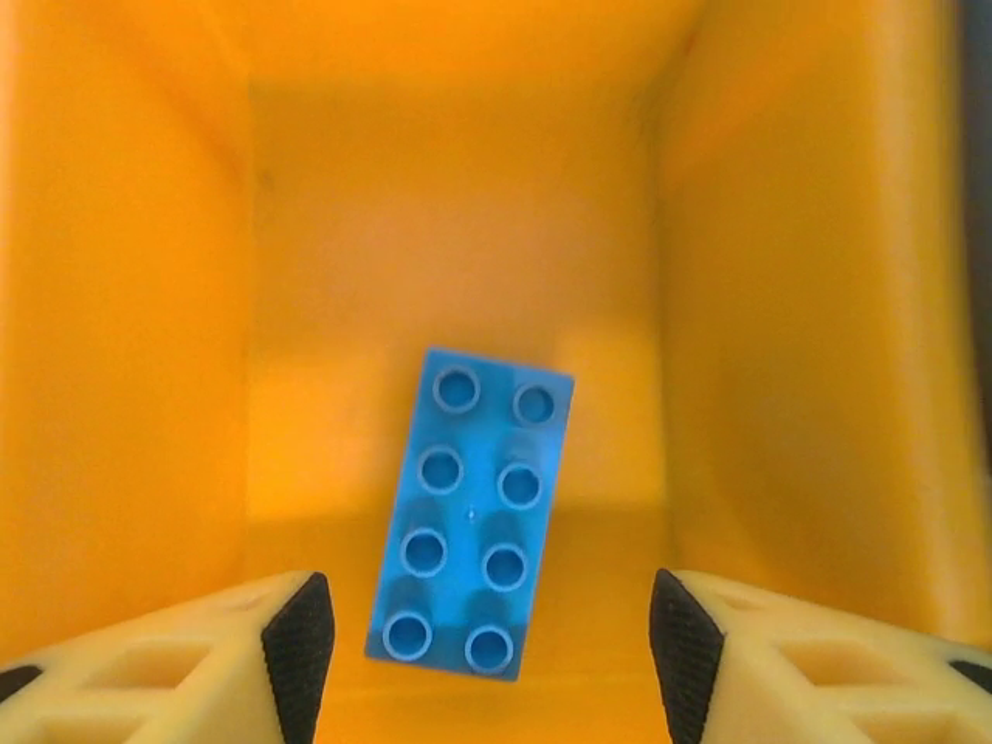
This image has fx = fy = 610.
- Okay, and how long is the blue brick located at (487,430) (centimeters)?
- Maybe 6.4 cm.
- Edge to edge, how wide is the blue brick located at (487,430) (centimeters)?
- I'd say 3.2 cm.
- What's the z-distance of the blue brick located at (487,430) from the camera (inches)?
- Approximately 4.8 in.
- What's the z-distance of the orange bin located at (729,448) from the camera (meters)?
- About 0.125 m.
